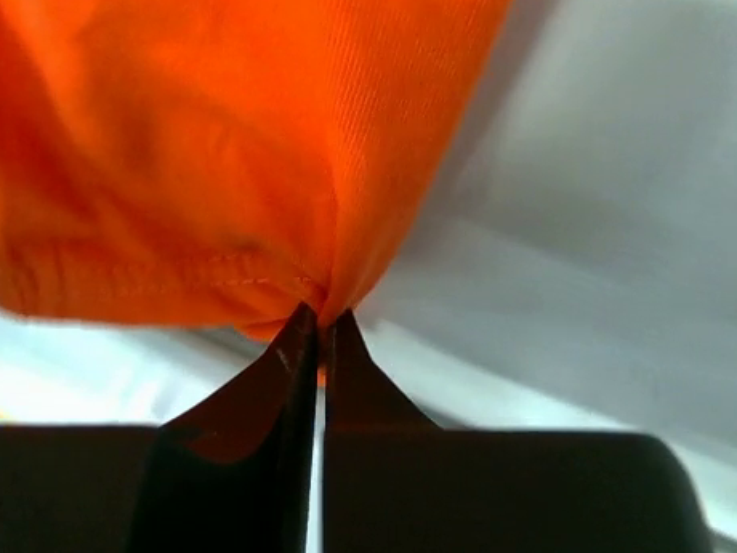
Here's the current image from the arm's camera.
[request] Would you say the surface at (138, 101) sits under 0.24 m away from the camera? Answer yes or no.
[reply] Yes.
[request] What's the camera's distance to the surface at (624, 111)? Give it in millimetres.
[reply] Approx. 86 mm.
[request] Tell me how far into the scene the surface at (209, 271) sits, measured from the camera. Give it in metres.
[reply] Approx. 0.139 m.
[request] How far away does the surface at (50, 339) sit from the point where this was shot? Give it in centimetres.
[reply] Approx. 31.4 cm.
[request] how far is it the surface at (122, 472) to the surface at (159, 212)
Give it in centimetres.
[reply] Approx. 10.9 cm.
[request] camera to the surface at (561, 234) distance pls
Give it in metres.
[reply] Approx. 0.110 m.
